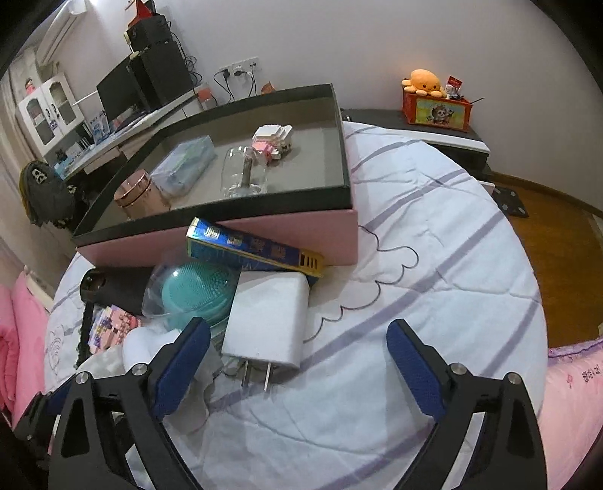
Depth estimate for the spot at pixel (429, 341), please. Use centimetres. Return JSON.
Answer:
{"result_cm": 10.5}
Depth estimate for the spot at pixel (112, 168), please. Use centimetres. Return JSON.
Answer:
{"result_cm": 140.6}
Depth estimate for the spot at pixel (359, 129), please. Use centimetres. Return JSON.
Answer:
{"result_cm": 25.3}
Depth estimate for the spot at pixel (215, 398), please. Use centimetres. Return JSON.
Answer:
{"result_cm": 11.0}
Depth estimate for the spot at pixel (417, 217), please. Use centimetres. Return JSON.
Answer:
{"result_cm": 15.4}
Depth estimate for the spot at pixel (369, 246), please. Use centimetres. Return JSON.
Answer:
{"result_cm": 15.0}
